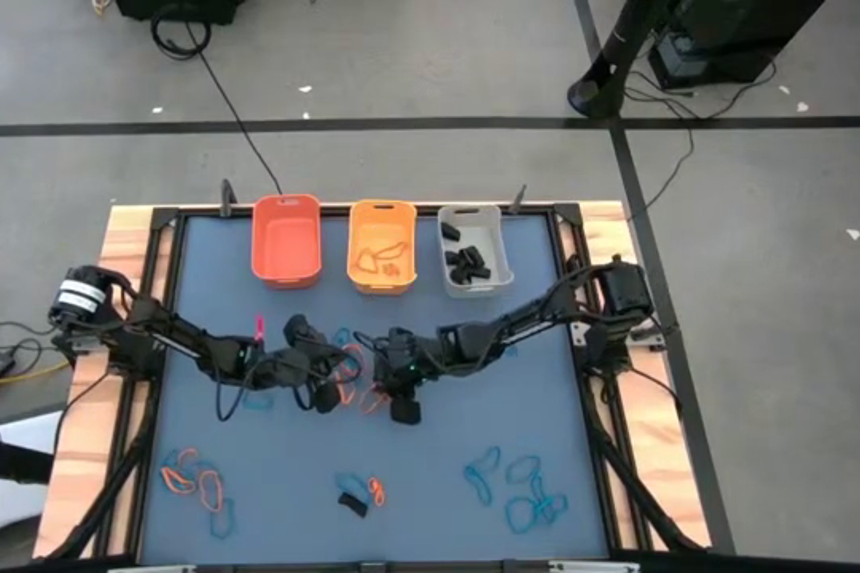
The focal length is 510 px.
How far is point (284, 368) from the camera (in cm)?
80.6
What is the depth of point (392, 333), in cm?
98.4
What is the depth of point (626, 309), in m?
0.68
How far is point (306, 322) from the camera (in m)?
0.96
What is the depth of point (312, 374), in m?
0.93
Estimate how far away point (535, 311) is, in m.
0.74
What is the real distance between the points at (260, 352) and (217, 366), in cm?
7.4
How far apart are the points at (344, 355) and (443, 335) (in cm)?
22.3
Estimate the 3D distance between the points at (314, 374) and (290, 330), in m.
0.10
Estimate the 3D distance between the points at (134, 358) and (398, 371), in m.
0.47
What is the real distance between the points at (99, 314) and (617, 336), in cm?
79.1
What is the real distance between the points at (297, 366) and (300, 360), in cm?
1.2
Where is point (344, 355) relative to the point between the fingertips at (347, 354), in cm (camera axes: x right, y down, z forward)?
-0.6, 0.1, -1.4
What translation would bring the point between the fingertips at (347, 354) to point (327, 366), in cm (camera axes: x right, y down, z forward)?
-3.6, 1.5, -6.6
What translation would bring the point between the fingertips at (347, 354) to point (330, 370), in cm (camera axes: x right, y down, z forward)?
-3.0, 2.0, -7.1
